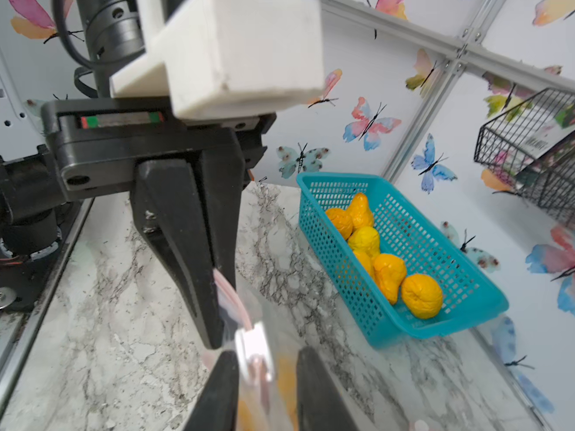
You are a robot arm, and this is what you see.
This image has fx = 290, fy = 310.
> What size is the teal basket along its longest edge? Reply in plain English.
At its longest, the teal basket measures roughly 35.6 cm.
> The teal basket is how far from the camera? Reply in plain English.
The camera is separated from the teal basket by 61.6 cm.
